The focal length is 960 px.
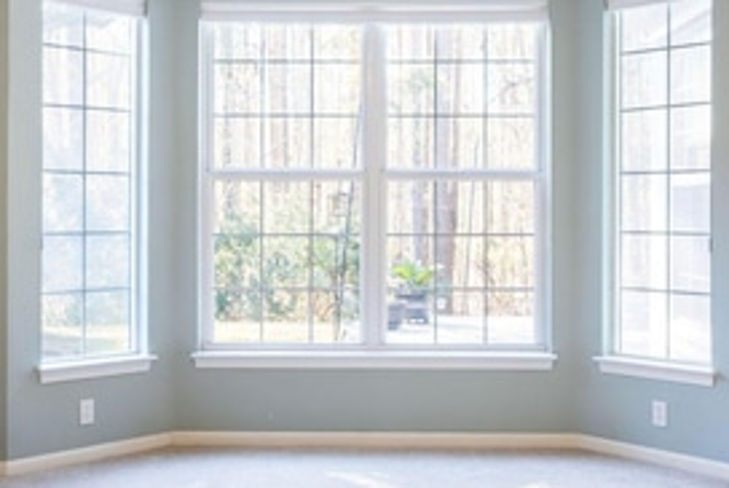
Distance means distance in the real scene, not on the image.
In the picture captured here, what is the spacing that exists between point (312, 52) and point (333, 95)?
0.82ft

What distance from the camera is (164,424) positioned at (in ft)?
16.0

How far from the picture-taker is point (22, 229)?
4.35m

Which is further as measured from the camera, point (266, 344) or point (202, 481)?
point (266, 344)

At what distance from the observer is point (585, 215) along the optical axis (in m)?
4.90

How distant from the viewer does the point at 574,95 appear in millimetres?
4919

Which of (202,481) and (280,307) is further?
(280,307)

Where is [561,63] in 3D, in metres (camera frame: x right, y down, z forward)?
(1.01, -0.93, 4.91)

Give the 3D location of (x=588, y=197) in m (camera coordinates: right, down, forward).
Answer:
(1.14, -0.24, 4.89)

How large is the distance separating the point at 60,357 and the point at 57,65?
1394 mm

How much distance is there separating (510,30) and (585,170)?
827 millimetres

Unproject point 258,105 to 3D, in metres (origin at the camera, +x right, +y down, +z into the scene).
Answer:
(-0.56, -0.73, 5.00)

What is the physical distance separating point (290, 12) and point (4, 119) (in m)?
1.54

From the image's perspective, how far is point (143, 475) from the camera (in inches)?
169

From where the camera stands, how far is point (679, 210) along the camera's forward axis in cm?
460

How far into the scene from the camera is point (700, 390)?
4.47m

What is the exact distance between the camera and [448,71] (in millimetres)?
4998

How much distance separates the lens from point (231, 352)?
491 cm

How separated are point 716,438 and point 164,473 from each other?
252 cm

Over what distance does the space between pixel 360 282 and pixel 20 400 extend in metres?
1.77
